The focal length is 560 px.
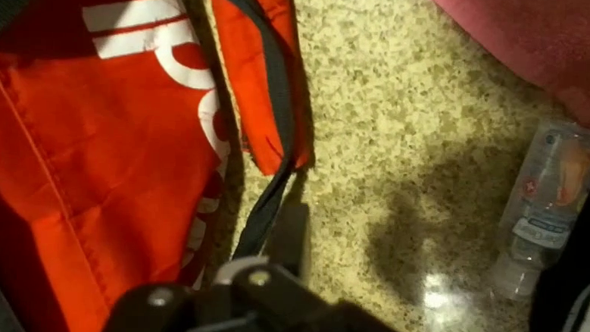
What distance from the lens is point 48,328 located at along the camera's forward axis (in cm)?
25.9

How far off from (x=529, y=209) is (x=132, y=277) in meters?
0.194

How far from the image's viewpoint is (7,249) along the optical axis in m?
0.232

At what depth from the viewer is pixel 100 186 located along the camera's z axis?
249 mm

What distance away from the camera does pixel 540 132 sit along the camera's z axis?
0.262 m

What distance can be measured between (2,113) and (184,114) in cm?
8.5

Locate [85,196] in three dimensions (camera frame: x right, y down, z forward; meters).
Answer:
(-0.087, 0.013, 0.245)

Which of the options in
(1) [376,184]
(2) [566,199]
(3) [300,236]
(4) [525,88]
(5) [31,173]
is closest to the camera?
(3) [300,236]

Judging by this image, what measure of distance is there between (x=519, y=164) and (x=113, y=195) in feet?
0.674

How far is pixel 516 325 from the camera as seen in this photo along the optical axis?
32.0 cm

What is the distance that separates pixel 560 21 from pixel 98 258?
24.0 cm

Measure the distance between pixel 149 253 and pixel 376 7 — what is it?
0.167 meters

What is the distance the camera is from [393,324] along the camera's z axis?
1.120 feet

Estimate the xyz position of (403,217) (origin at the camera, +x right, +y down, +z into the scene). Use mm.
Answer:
(63, 30, 319)

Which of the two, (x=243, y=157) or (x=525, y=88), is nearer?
(x=525, y=88)

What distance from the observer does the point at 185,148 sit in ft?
0.916

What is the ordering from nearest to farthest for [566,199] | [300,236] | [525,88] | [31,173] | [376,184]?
[300,236]
[31,173]
[566,199]
[525,88]
[376,184]

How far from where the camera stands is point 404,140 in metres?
0.304

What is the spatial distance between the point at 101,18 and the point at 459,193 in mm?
201

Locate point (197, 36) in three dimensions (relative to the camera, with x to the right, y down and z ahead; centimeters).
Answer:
(-5.3, -7.1, 31.5)

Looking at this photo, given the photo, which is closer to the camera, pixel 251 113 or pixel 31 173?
pixel 31 173

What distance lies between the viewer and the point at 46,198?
0.770ft

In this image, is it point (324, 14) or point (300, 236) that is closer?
point (300, 236)
